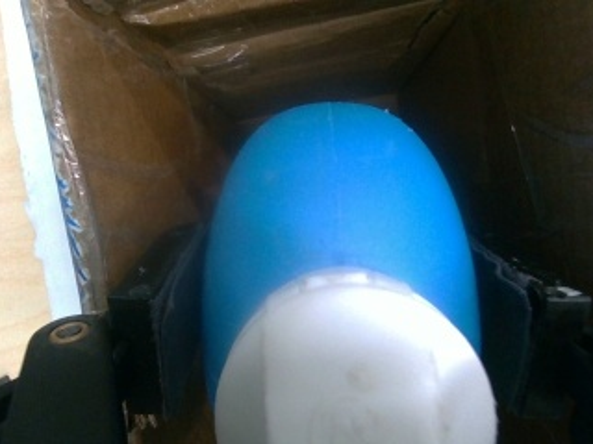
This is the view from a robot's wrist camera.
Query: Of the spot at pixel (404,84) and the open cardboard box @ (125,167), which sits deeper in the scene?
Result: The spot at pixel (404,84).
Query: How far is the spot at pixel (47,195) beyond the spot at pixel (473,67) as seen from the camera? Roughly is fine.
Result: 13 centimetres.
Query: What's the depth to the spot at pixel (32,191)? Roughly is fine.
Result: 25 centimetres.
